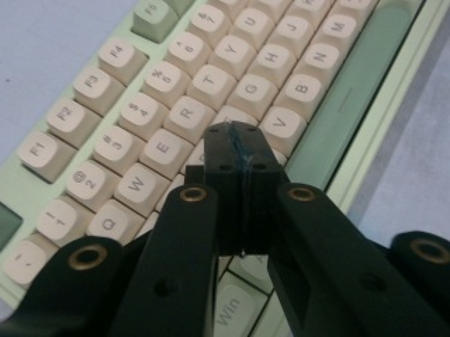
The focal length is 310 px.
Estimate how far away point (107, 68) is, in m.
0.142
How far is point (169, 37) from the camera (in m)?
0.153
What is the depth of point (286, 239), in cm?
7.3
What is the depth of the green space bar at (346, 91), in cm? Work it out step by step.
Physical size: about 1.7 cm
Edge pixels: (333, 84), (369, 103)
Size in pixels = sqrt((369 - 333)^2 + (103 - 84)^2) = 41 px
Distance = focal length * physical size / size in pixels = 310 * 1.7 / 41 = 12.9 cm
